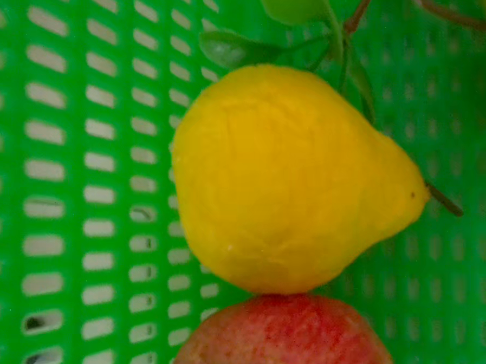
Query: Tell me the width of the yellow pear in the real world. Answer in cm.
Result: 4.9
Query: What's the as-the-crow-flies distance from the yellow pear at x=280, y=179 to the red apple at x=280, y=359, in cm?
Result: 3.4
